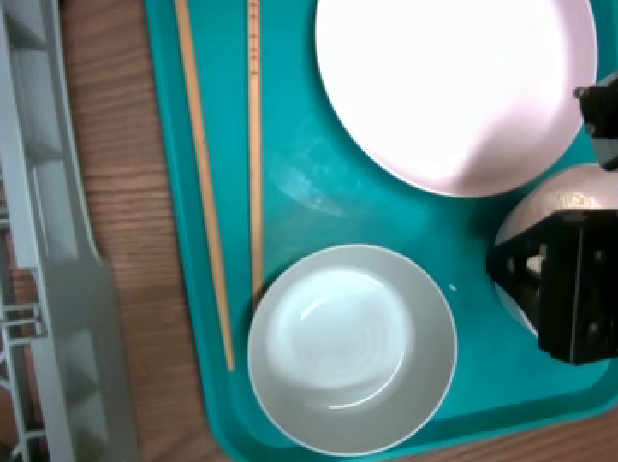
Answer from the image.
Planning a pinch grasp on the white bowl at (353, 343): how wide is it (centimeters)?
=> It measures about 12.7 cm.
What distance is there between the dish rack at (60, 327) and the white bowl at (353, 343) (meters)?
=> The distance is about 0.172 m.
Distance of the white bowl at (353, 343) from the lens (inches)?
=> Its depth is about 14.0 in.
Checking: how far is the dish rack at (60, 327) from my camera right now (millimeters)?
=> Depth: 239 mm.
